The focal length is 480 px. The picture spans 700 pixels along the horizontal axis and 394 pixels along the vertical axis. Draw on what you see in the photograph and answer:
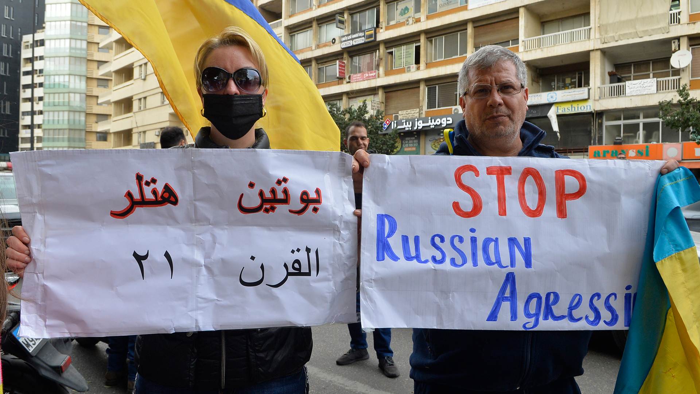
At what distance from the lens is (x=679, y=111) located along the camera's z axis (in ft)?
51.6

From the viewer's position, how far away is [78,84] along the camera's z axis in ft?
203

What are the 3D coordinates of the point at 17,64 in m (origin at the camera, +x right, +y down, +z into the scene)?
(-46.57, -18.52, 67.00)

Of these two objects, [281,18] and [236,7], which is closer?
[236,7]

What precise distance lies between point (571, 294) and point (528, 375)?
333mm

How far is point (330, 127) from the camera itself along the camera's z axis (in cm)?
302

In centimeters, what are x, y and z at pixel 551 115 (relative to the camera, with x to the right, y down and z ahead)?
(919, -373, 2181)

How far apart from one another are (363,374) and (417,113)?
23859mm

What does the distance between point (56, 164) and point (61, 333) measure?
0.58 meters

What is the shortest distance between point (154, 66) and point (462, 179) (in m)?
1.73

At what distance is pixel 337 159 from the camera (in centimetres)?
178

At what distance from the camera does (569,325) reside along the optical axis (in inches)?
68.0

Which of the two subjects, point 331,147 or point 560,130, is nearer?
point 331,147

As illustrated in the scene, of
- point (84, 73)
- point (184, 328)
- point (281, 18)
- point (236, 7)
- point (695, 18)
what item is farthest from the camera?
point (84, 73)

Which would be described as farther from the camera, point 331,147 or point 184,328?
point 331,147

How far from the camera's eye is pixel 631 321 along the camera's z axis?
1727 mm

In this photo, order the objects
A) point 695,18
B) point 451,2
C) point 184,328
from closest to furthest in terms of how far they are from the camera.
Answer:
point 184,328 < point 695,18 < point 451,2

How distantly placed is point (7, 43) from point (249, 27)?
77.2 meters

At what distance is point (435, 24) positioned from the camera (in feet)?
85.1

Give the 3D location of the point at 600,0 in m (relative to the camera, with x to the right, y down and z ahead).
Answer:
(11.13, -8.72, 21.23)

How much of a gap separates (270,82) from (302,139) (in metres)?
0.39

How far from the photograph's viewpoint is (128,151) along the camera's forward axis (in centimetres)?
164

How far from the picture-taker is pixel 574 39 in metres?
22.0
